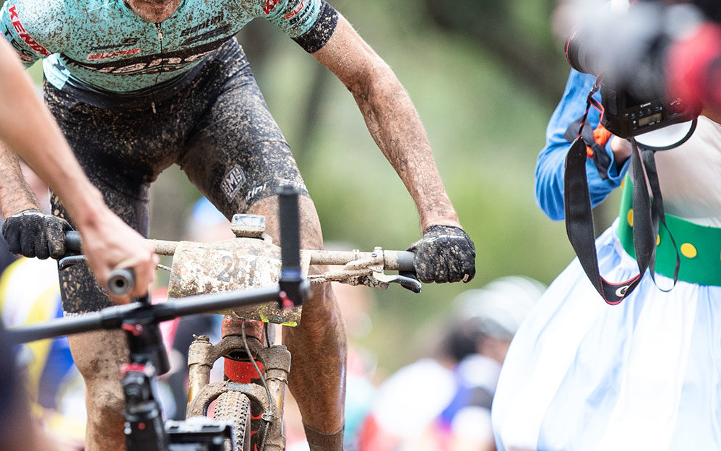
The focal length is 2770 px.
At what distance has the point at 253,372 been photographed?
851 cm

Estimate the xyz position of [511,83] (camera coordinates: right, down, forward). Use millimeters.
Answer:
(1967, -1857, 36395)

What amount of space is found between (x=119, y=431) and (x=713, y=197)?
1962 mm

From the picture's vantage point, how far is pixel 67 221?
881cm

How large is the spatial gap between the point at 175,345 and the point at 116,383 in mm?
3557

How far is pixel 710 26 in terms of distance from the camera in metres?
4.51

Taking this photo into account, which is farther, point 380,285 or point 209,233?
point 209,233

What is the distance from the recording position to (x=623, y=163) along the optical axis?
9.19 metres

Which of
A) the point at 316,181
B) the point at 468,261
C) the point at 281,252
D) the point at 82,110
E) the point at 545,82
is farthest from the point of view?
the point at 316,181

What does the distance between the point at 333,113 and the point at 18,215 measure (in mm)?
39856

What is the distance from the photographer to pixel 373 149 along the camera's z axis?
183ft

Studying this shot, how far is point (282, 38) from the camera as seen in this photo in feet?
107

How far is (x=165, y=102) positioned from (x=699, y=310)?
78.2 inches

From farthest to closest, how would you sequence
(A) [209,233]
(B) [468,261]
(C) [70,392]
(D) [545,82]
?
1. (D) [545,82]
2. (A) [209,233]
3. (C) [70,392]
4. (B) [468,261]

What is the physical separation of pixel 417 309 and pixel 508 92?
10.6 metres

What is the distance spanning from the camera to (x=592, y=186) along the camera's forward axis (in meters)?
9.57

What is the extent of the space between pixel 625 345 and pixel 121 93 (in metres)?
1.89

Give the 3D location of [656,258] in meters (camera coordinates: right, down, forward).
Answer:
(0.94, 0.11, 8.91)

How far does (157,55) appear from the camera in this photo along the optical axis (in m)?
8.75

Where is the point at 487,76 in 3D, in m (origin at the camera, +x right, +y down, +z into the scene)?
(1.97, -2.32, 43.32)

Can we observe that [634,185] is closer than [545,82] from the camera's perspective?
Yes

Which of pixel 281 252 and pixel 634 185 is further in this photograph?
pixel 634 185

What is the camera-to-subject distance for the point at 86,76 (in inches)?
359
